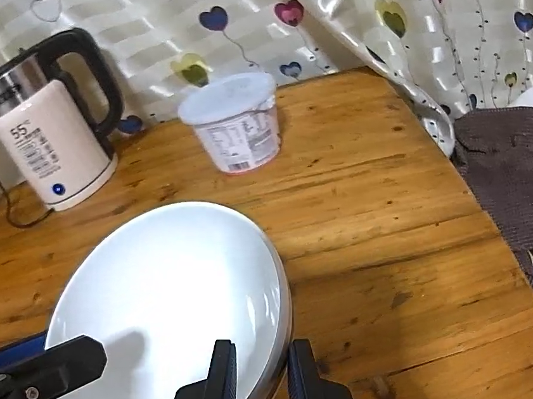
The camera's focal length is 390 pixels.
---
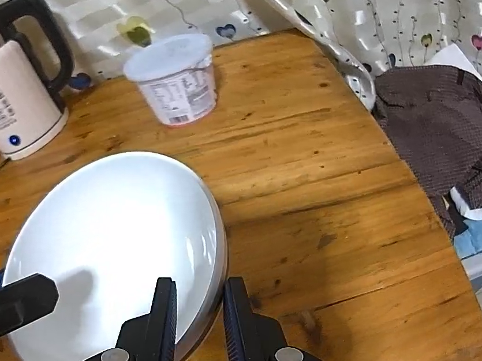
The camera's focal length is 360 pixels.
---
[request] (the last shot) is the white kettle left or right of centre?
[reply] left
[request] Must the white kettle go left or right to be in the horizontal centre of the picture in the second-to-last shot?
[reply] right
